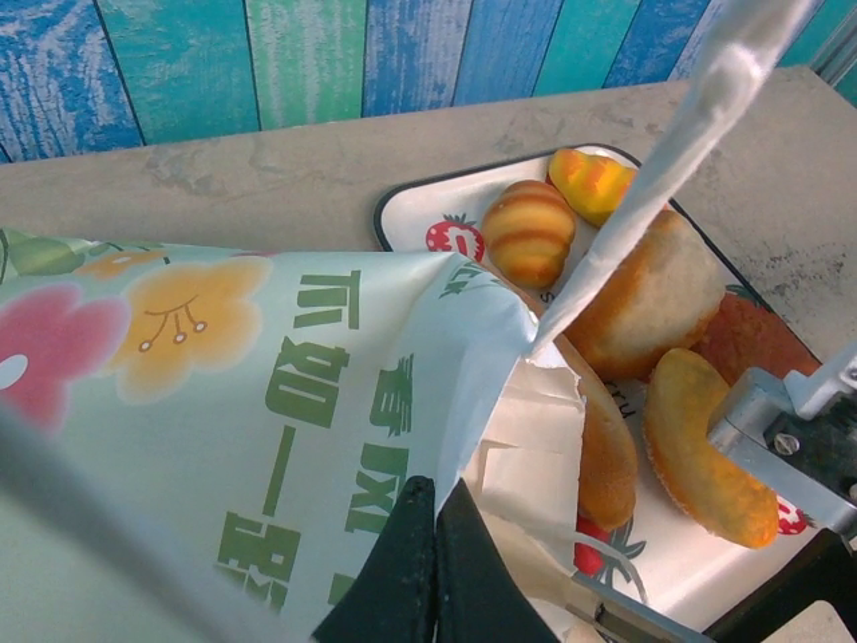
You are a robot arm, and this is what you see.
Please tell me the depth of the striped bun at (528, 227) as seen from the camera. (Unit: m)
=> Roughly 0.376 m
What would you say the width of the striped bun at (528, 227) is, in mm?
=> Roughly 68 mm
